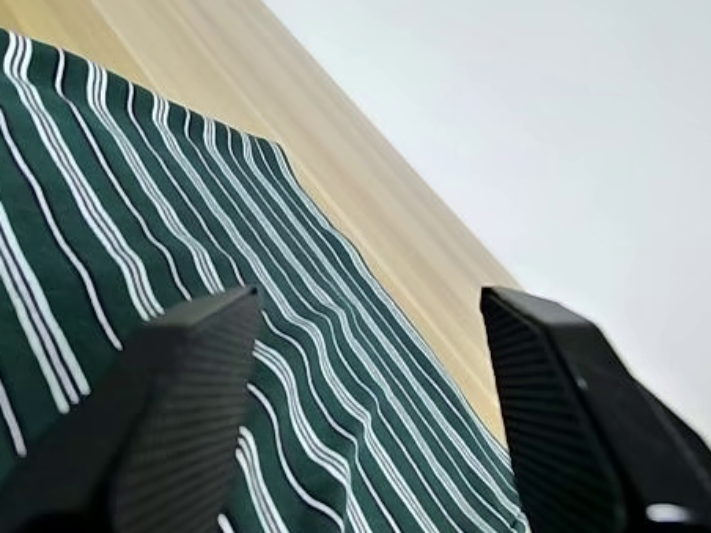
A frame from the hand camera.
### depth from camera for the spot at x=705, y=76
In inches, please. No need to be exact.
Around 20 in.

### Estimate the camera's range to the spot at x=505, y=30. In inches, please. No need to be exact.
Around 23 in.

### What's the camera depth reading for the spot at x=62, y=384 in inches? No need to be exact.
Around 5 in.

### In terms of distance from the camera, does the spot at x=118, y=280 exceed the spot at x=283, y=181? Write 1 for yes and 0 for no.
0

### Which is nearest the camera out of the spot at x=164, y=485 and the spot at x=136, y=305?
The spot at x=164, y=485.

